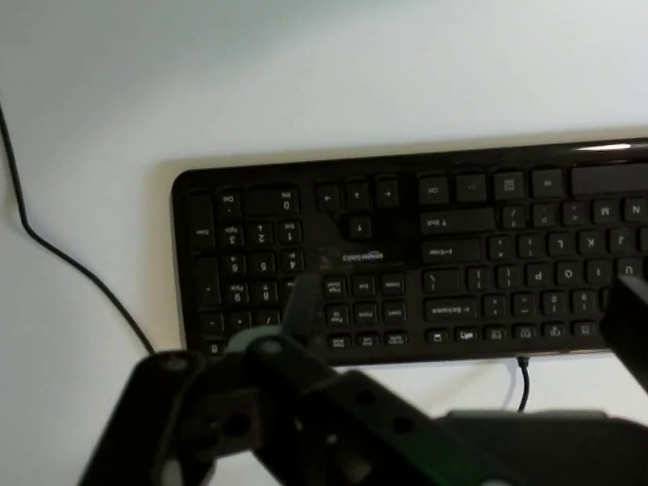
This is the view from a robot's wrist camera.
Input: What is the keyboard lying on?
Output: A plain white surface
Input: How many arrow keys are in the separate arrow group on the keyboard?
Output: Four
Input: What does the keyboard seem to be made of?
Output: It seems to be made of glossy black plastic.
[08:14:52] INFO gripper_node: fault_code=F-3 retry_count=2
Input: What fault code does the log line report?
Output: F-3
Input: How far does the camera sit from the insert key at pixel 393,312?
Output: 13.6in from the camera.
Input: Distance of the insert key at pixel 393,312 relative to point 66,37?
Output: roughly 10.9in
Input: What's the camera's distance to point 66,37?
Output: It's 14.0in away.
